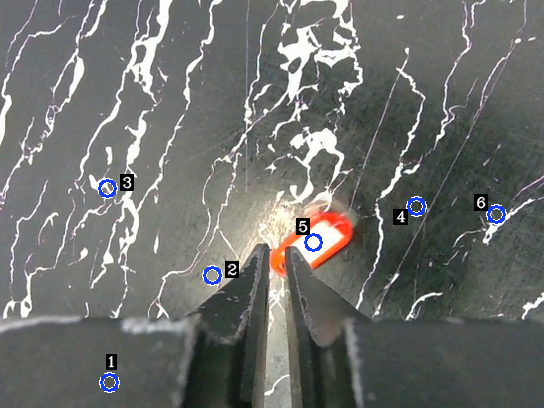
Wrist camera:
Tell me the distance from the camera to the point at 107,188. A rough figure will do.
About 254 millimeters.
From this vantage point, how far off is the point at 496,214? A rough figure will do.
About 171 millimeters.
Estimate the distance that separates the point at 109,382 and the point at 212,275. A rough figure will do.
About 189 millimeters.
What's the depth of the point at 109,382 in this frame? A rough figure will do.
About 37 millimeters.
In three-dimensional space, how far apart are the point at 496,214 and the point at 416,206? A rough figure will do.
About 35 millimeters.
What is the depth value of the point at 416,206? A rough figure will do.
About 184 millimeters.
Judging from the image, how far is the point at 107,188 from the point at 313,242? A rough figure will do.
About 145 millimeters.
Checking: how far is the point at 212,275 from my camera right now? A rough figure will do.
About 223 millimeters.
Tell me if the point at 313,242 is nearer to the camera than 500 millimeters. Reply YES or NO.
YES.
